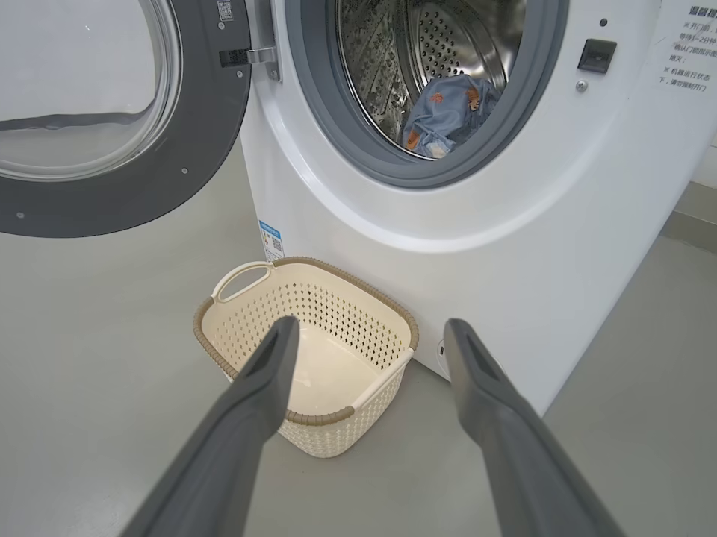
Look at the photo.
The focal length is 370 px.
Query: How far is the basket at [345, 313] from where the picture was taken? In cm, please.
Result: Approx. 59.0 cm
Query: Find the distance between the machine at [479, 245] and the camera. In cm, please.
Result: Approx. 38.7 cm
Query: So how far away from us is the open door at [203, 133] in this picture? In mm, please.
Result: Approx. 483 mm
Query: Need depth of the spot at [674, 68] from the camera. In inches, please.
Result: Approx. 8.8 in
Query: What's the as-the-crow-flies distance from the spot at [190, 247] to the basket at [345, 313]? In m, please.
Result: Approx. 0.460 m
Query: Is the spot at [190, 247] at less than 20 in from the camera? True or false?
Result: False
